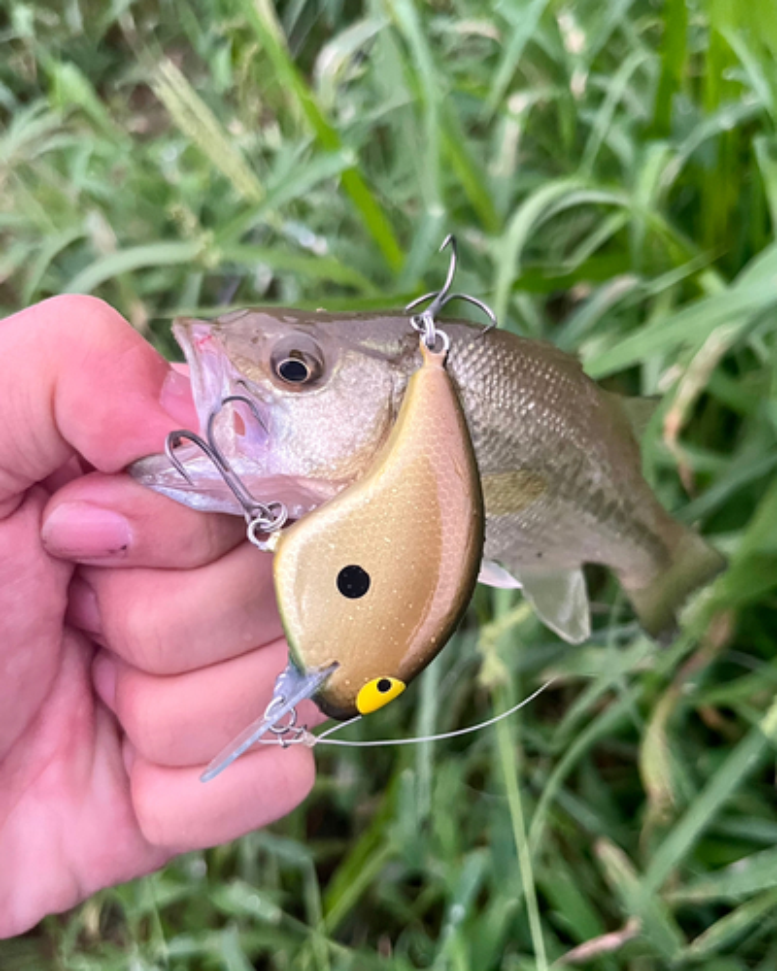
The span of the treble hook seen at (230, 476) from edge to edge is 1.4 centimetres.
The longest visible dimension of the fishing lure is 7.8 centimetres.
The z-distance from the camera to the fish seen at (509, 430) is 18.1 centimetres.
